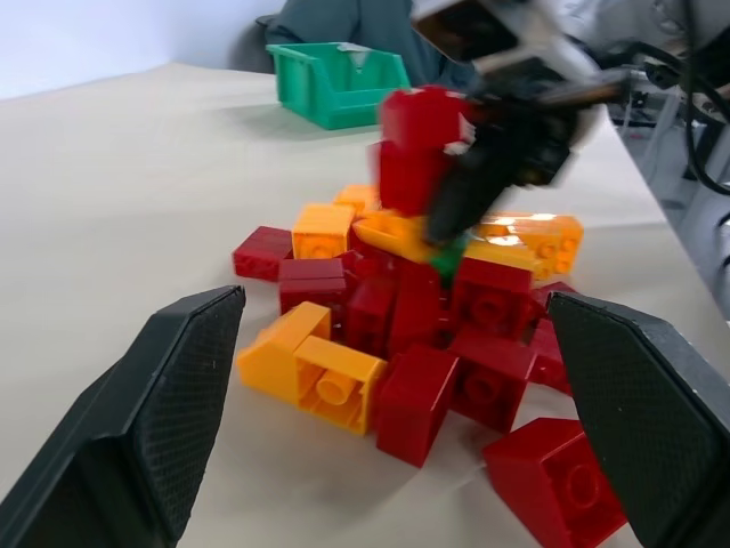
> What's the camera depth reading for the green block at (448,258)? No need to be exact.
Approximately 9 inches.
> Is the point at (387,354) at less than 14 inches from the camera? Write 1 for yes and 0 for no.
1
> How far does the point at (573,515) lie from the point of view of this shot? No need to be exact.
Approximately 5 inches.
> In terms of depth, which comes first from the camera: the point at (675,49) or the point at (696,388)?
The point at (696,388).
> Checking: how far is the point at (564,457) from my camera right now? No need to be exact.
Approximately 5 inches.
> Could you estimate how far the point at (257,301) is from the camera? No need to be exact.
Approximately 10 inches.
